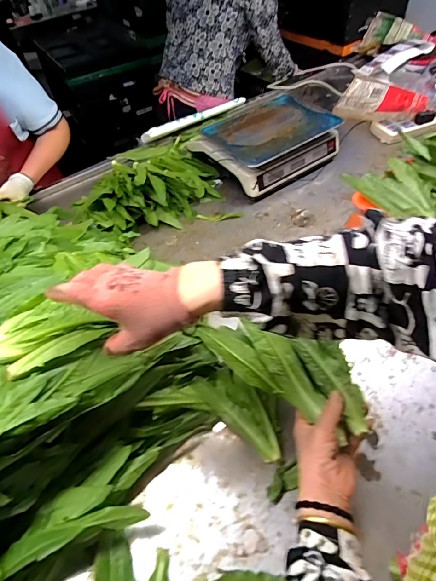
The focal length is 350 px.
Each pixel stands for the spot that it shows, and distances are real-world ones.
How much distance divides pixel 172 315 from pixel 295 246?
0.449 ft

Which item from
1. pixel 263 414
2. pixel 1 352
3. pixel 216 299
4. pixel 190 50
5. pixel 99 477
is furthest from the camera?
pixel 190 50

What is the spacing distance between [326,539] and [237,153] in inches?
29.28

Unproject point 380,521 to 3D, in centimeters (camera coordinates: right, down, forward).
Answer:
(21.0, 29.3, 50.2)

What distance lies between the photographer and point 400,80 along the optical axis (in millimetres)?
1213

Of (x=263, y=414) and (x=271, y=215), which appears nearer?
(x=263, y=414)

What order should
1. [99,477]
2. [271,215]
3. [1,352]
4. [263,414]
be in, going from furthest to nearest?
[271,215], [263,414], [99,477], [1,352]

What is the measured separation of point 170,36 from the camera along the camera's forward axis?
1.124 metres

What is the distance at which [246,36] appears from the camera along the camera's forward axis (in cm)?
107.9

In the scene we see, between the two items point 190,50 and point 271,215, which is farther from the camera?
point 190,50

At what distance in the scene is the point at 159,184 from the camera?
79.4 cm

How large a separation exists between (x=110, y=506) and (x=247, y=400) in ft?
0.742

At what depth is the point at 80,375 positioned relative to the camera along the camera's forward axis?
0.453 m

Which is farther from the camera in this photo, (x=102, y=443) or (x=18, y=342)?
(x=102, y=443)

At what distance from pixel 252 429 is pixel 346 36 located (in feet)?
5.109

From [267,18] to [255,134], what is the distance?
0.517m

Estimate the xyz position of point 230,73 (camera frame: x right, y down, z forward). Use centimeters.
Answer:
(4.4, -77.5, 114.9)

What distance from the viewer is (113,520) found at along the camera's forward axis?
460mm

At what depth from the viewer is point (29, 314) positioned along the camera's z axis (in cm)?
45.4

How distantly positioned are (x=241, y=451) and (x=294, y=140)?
688 mm

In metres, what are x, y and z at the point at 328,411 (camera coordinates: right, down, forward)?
(0.141, 0.150, 0.474)

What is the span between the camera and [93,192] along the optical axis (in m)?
0.826

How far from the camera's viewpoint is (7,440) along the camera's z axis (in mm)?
391
